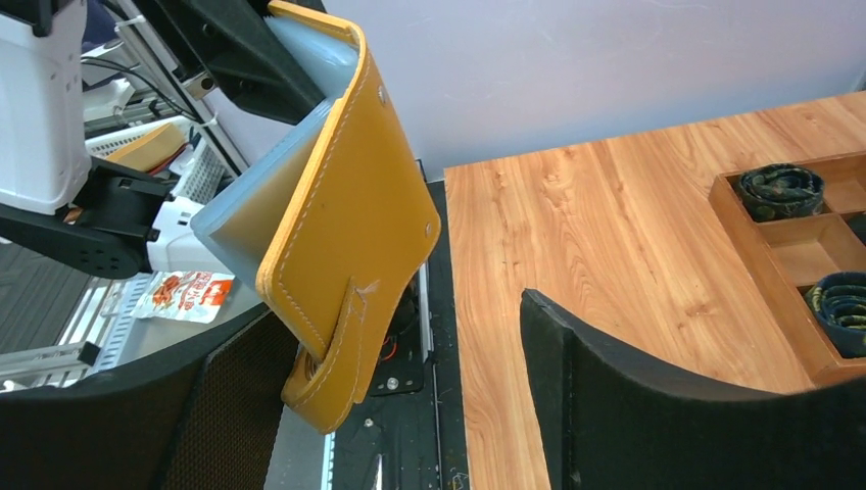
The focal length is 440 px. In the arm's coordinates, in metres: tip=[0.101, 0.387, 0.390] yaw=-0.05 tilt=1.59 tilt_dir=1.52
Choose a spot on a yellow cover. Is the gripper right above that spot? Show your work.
Yellow cover: pixel (350, 249)
Spot straight below the gripper: below the picture
Offset right in the picture ≈ -0.012 m
Offset up in the picture ≈ 0.000 m
Picture right, in the arm's axes = (cos(yaw), sin(yaw)) = (cos(-0.05), sin(-0.05)) = (0.999, -0.050)
Picture up, in the arm's axes = (-sin(yaw), cos(yaw)) = (0.050, 0.999)
Move = offset right × picture right + offset up × picture up = -0.012 × (0.999, -0.050) + 0.000 × (0.050, 0.999) = (-0.012, 0.001) m
New position = tip + move = (0.101, 0.387) + (-0.012, 0.001) = (0.089, 0.388) m
Length of the move = √((-0.012)² + 0.001²) = 0.012 m
Lined up (within 0.02 m)? 0.012 < 0.02, so yes
